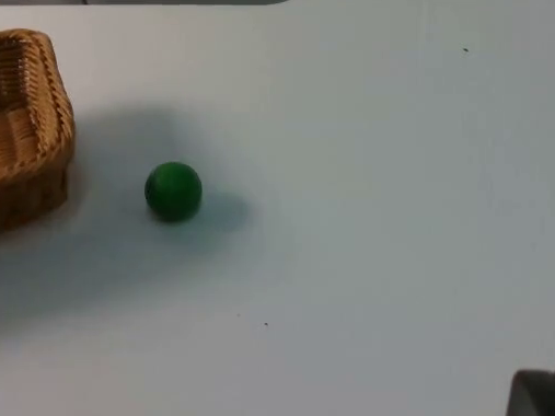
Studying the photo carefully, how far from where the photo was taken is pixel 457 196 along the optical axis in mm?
534

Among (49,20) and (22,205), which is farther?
(49,20)

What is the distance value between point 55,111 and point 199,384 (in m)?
0.250

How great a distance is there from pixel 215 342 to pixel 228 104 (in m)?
0.262

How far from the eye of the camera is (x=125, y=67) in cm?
68.4

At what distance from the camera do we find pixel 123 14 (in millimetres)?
754

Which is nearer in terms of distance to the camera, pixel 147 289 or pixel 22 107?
pixel 147 289

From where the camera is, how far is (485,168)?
0.555m

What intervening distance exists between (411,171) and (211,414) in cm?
26.3

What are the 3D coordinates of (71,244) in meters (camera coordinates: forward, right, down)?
(0.522, -0.158, 0.029)

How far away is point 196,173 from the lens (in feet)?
1.735

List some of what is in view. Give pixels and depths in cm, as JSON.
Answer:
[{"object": "ball", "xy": [173, 192], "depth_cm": 51.1}]

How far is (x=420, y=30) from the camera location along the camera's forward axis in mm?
703

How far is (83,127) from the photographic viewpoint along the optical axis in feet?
2.040

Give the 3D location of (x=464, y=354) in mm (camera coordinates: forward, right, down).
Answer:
(434, 123, 97)

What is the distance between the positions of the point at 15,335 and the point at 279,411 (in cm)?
19.3

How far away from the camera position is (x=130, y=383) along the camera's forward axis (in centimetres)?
43.6

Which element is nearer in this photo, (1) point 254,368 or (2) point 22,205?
(1) point 254,368
